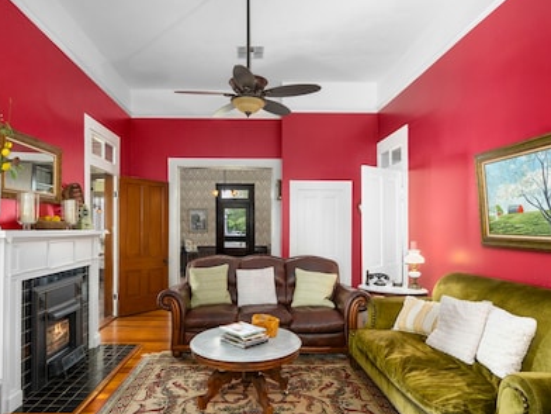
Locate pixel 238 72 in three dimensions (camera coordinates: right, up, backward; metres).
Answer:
(-0.30, 1.04, -2.91)

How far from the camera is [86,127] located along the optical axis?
416 cm

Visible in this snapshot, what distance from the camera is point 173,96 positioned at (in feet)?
18.9

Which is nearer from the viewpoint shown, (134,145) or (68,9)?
(68,9)

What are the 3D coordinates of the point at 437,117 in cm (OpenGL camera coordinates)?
(164, 90, -393)

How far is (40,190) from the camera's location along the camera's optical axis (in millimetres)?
3121

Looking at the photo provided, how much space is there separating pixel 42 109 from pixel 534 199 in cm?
398

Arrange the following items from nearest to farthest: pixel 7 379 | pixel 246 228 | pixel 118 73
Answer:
pixel 7 379, pixel 118 73, pixel 246 228

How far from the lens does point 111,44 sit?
13.9 ft

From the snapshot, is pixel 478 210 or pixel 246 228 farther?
pixel 246 228

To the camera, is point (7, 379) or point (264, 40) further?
point (264, 40)

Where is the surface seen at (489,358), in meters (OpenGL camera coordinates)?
(1.26, -0.90, -2.26)

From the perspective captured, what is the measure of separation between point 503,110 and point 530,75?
0.31 m

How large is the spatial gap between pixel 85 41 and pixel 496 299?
4.60 metres

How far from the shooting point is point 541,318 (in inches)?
87.1

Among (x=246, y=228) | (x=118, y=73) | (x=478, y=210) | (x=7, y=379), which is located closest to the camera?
(x=7, y=379)

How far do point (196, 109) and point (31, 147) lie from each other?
3118mm

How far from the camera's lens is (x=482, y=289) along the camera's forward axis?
109 inches

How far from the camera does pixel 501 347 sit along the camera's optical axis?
2.22 m

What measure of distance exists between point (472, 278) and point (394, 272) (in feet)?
5.90

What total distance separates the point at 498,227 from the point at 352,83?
11.3 feet

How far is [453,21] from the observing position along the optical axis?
3644mm

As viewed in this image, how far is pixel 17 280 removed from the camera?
2542 millimetres
